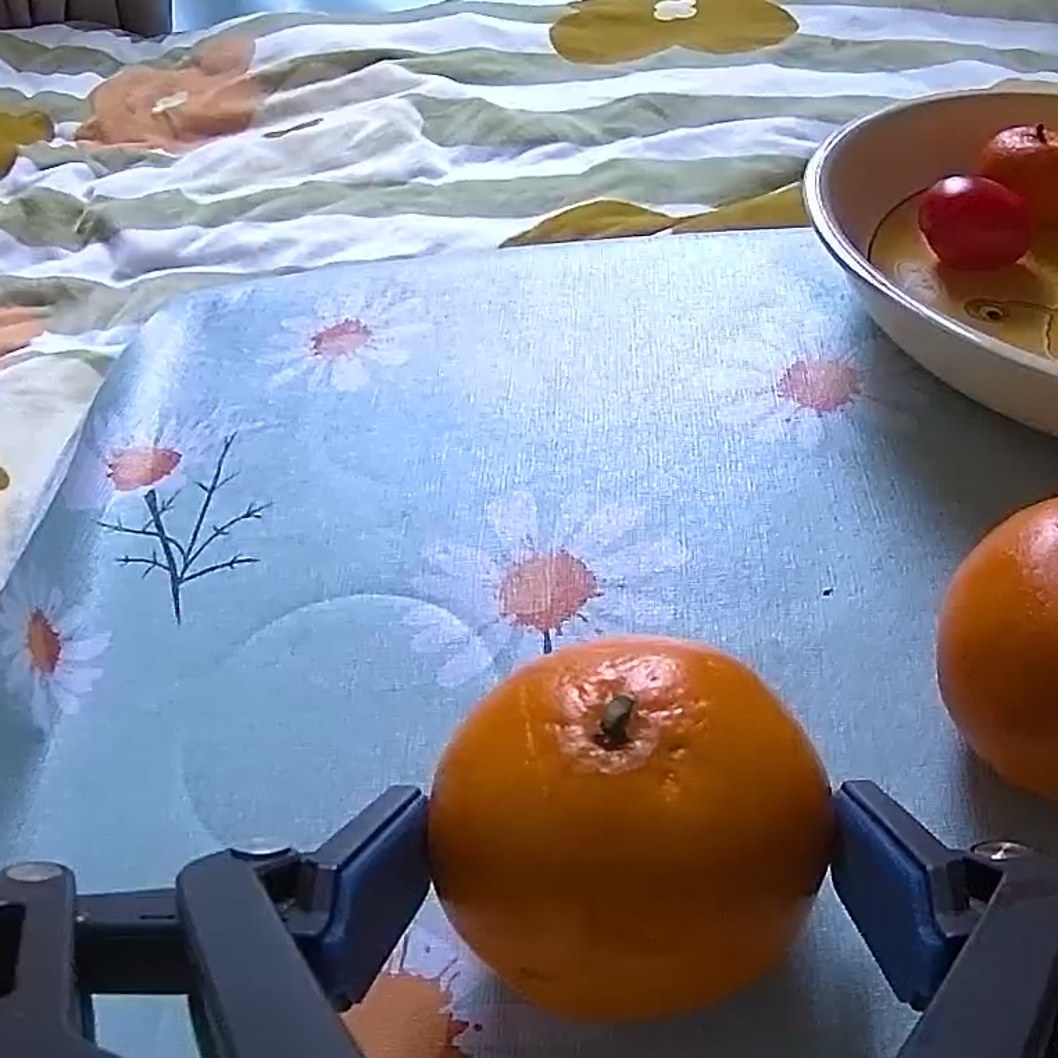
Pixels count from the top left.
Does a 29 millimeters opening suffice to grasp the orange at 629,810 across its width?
no

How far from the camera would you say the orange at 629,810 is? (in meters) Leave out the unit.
0.125

